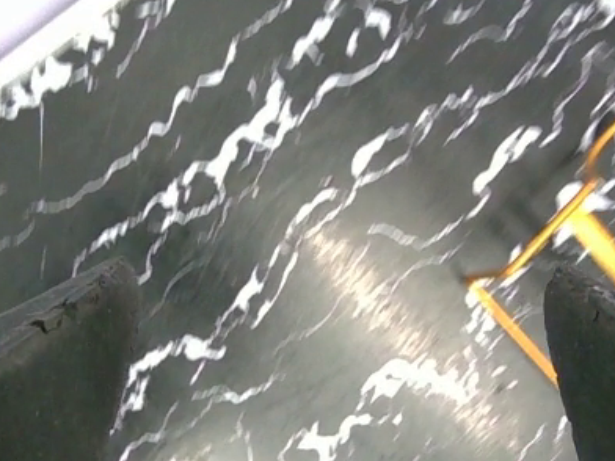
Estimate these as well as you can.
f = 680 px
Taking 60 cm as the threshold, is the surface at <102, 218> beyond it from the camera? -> nope
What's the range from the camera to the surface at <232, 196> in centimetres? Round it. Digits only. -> 37
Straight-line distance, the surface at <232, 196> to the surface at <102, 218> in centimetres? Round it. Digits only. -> 7
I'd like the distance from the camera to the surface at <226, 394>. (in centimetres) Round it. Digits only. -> 37
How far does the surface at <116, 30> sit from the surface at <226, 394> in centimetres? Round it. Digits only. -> 20
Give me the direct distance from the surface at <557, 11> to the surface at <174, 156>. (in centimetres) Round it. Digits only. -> 25
